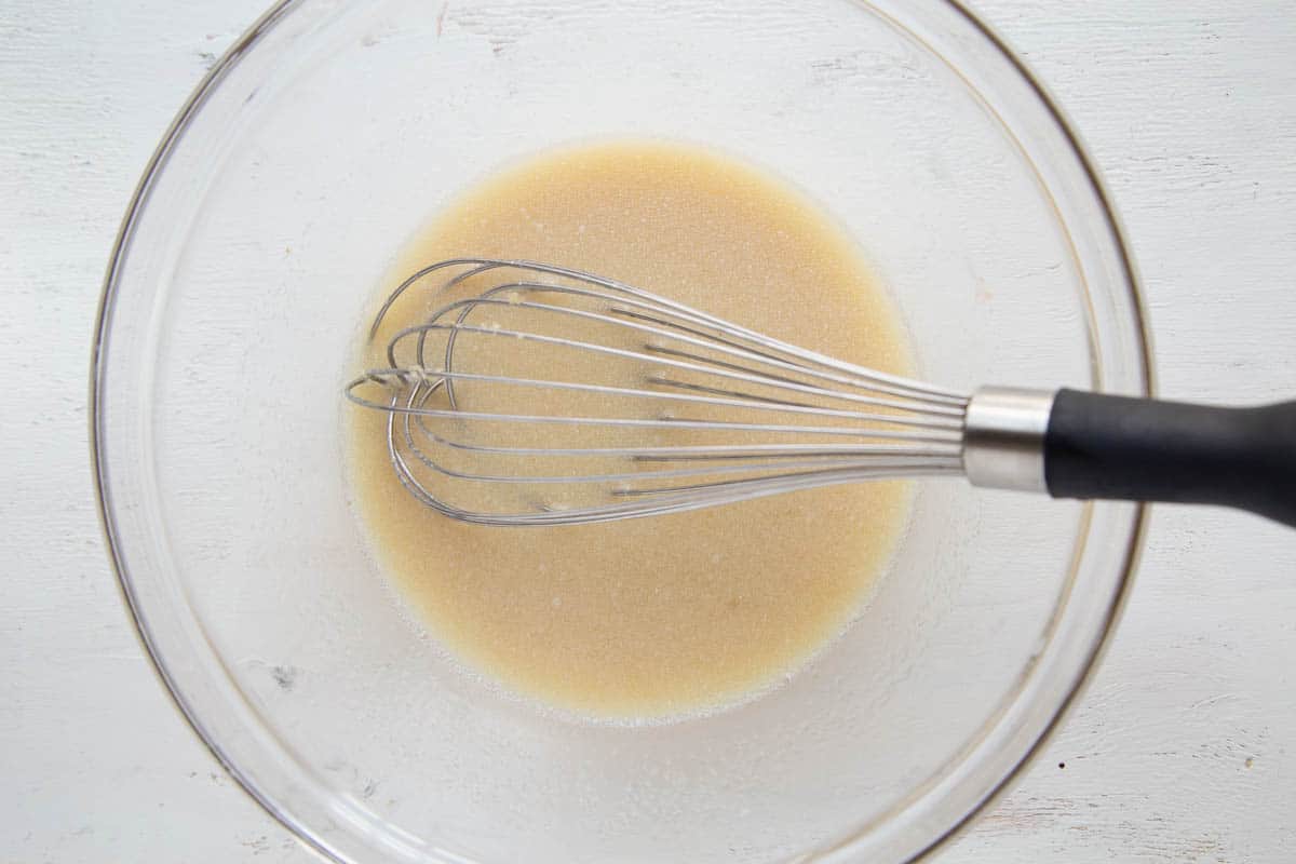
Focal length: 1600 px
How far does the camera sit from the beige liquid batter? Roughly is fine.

approx. 39 centimetres

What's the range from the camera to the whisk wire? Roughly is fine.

approx. 39 centimetres

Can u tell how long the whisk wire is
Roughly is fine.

approx. 15 centimetres

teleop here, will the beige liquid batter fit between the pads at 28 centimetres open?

yes

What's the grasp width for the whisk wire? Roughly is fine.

approx. 6 centimetres

